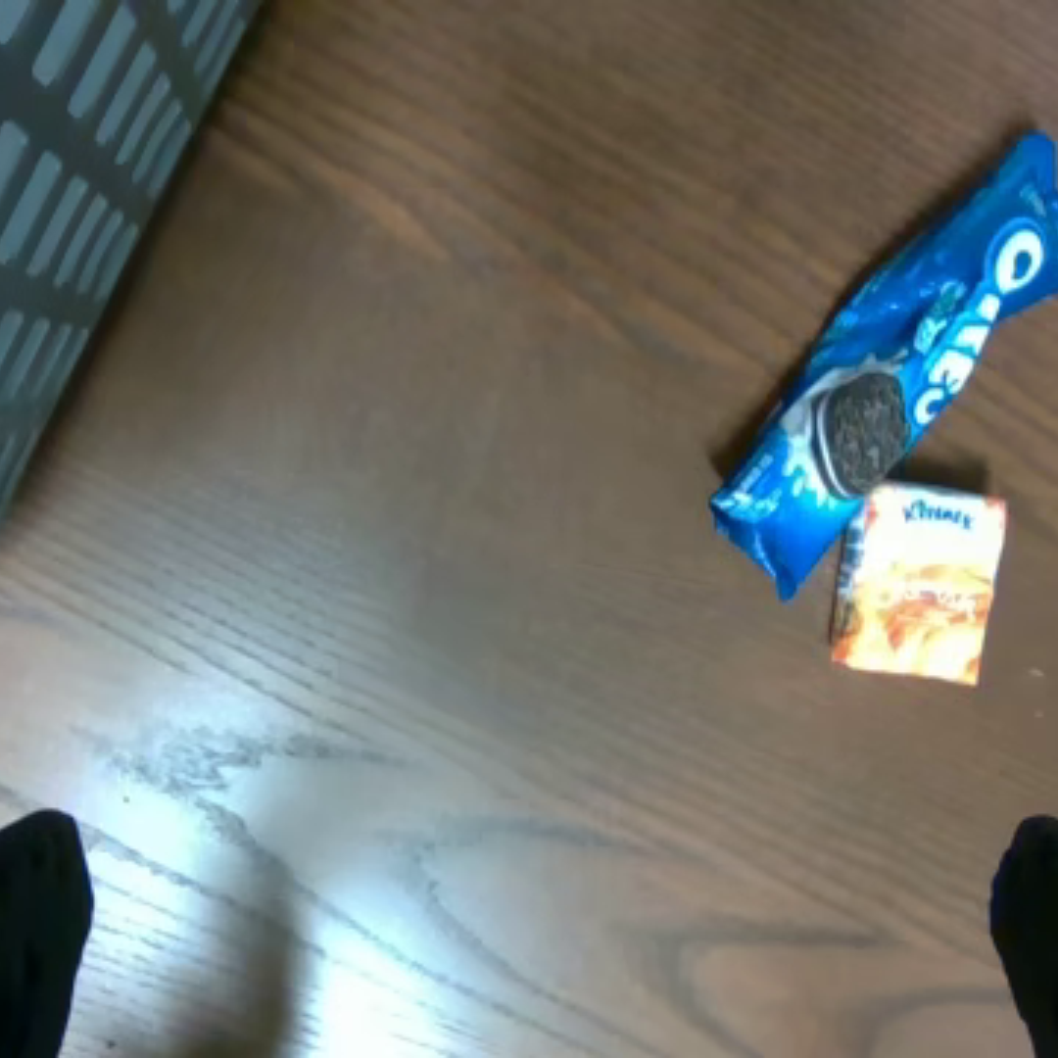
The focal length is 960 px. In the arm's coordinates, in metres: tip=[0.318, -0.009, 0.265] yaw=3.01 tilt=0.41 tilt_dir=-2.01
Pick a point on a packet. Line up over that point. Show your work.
Packet: pixel (1003, 254)
Going straight down, the gripper lands at: (434, 573)
Gap right in the picture ~ 0.198 m
Gap up in the picture ~ 0.119 m
Picture right, in the arm's axes = (cos(yaw), sin(yaw)) = (cos(3.01), sin(3.01)) = (-0.991, 0.131)
Picture up, in the arm's axes = (-sin(yaw), cos(yaw)) = (-0.131, -0.991)
Move = gap right * picture right + gap up * picture up = 0.198 * (-0.991, 0.131) + 0.119 * (-0.131, -0.991) = (-0.212, -0.092) m
New position = tip + move = (0.318, -0.009) + (-0.212, -0.092) = (0.106, -0.101) m
Length of the move = sqrt((-0.212)**2 + (-0.092)**2) = 0.231 m
Lined up to begin with (within 0.02 m)? 0.231 >= 0.02, so no
